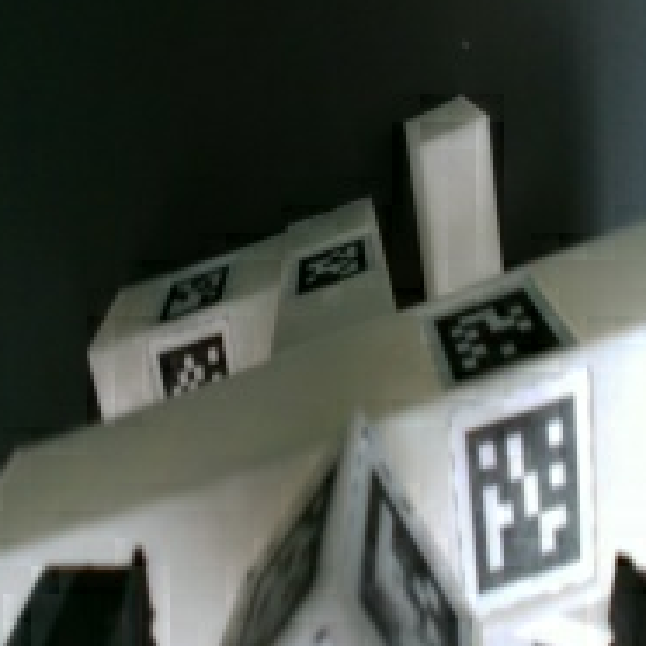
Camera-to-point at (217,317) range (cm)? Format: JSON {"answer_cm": 17.0}
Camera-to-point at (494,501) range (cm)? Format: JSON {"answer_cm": 10.3}
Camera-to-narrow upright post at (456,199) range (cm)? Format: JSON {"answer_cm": 16.2}
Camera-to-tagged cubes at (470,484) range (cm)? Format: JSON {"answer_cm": 10.2}
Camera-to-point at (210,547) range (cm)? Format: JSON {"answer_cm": 10.3}
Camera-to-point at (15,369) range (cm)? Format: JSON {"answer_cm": 20.3}
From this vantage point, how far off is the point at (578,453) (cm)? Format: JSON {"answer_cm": 10.2}
